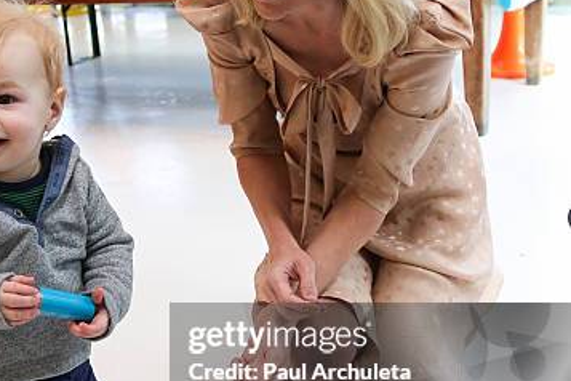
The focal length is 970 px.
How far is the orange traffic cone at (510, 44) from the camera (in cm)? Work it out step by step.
Edge pixels: (508, 11), (508, 80)
Real size ≈ 23.2 cm
Size in the image = 80 - 11 = 69 px
Depth = focal length * real size / size in the image = 970 * 23.2 / 69 = 326.1 cm
